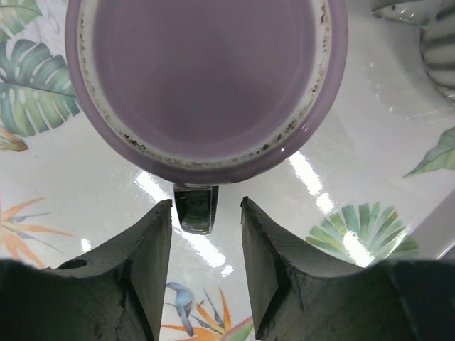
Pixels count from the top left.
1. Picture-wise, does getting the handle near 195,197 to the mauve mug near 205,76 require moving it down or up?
up
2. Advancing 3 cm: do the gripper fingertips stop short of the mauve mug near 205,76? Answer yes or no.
no
